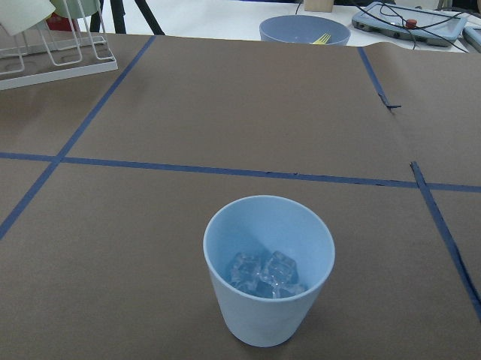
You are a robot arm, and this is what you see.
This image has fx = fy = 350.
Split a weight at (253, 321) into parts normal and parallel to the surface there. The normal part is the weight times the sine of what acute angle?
Roughly 8°.

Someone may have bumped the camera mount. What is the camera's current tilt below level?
Roughly 41°.

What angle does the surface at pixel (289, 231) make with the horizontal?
Roughly 84°.

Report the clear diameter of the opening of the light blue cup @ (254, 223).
Roughly 7.2 cm.

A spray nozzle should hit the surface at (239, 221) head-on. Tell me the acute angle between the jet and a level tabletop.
Roughly 6°.

